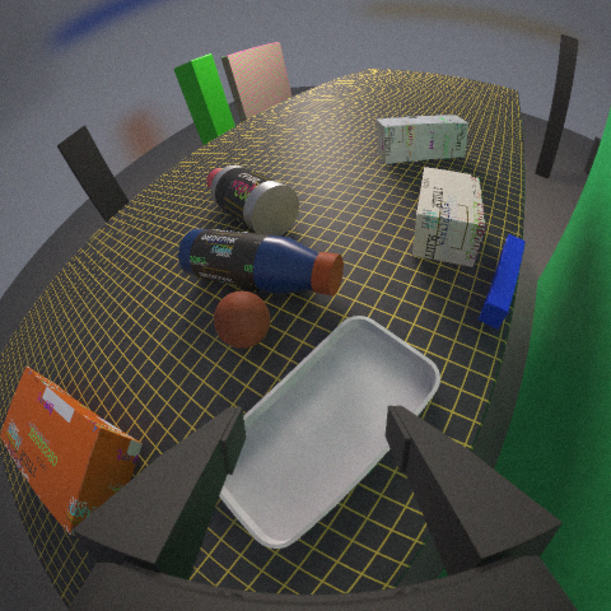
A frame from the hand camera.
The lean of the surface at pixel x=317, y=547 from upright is 90°.
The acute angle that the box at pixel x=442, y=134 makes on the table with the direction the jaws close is 7°.
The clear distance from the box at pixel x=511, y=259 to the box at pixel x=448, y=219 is 0.8 in.
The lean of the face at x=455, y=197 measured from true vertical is 90°.
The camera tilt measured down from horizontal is 53°.
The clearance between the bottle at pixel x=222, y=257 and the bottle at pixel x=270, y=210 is 0.5 in.
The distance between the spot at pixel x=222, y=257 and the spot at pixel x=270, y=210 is 2.7 in.
